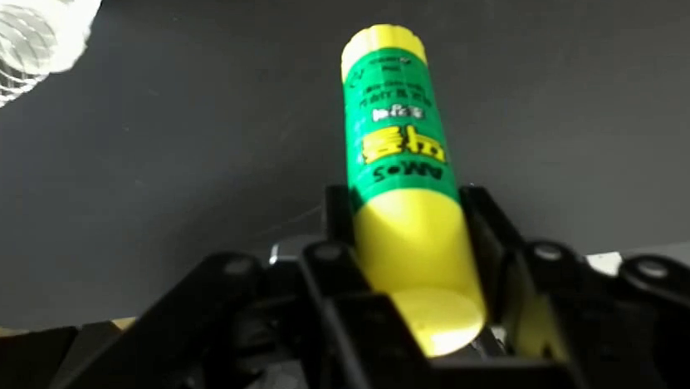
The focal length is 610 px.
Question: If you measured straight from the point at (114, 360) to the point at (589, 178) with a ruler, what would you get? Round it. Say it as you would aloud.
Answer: Forty-eight centimetres.

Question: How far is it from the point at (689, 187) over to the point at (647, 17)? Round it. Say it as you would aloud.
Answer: Nineteen centimetres.

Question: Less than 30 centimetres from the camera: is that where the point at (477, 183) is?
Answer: No.

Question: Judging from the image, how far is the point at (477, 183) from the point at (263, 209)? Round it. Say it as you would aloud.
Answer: Eighteen centimetres.

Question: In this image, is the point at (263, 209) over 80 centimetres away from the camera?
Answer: No.

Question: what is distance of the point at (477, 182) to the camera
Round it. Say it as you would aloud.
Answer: Fifty-one centimetres.

